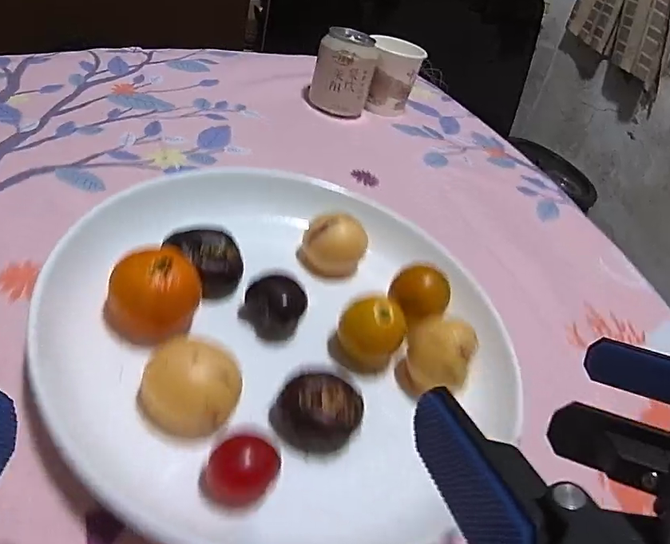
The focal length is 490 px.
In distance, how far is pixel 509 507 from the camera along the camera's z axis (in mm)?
77

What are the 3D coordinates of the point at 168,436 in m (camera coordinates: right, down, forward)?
(-0.071, 0.074, 0.200)

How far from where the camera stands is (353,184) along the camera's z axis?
1.400 feet

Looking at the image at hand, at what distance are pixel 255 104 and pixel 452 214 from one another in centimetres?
23.4

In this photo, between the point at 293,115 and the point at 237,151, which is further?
the point at 293,115

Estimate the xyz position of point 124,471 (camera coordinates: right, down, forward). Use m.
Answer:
(-0.078, 0.080, 0.167)

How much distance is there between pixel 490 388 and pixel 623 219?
4.953ft

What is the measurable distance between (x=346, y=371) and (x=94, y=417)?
13.3 cm

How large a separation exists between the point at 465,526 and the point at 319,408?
0.127m

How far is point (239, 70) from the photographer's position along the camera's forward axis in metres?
0.549

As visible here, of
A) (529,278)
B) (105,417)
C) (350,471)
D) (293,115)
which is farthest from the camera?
(293,115)

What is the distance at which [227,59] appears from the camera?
56.4 cm

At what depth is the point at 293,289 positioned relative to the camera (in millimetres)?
258

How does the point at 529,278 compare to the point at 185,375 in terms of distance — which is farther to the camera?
the point at 529,278

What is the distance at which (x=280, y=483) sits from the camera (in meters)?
0.202

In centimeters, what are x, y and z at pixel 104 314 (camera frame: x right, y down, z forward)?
(-11.7, 2.3, 23.1)

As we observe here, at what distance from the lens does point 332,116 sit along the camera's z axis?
53.3cm

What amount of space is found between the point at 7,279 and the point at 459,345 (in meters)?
0.254

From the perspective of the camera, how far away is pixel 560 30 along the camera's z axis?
1509 millimetres

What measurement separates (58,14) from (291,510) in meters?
1.252

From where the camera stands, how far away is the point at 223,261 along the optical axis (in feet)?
0.864

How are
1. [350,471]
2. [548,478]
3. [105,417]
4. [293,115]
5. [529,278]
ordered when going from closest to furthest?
[105,417]
[350,471]
[548,478]
[529,278]
[293,115]

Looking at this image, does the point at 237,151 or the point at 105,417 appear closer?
the point at 105,417
